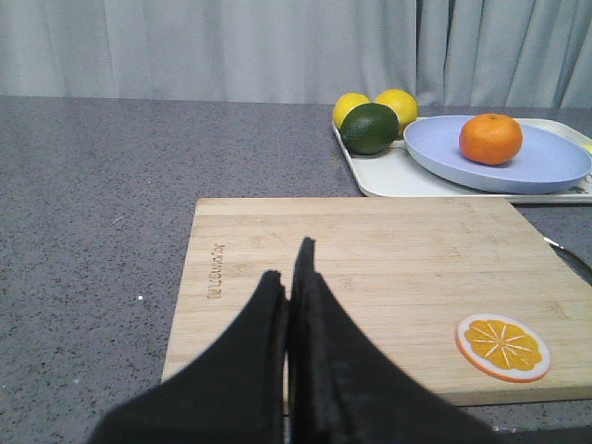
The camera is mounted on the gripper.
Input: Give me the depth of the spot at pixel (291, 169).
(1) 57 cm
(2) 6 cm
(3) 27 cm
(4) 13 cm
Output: (1) 57 cm
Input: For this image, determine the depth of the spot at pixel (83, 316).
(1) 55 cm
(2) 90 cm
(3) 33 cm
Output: (3) 33 cm
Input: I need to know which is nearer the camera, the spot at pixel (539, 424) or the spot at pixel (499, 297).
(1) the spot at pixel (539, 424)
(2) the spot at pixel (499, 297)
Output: (1) the spot at pixel (539, 424)
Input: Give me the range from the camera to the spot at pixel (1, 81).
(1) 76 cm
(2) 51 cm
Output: (1) 76 cm
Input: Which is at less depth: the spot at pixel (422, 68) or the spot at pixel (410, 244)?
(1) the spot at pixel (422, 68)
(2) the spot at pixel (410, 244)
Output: (2) the spot at pixel (410, 244)
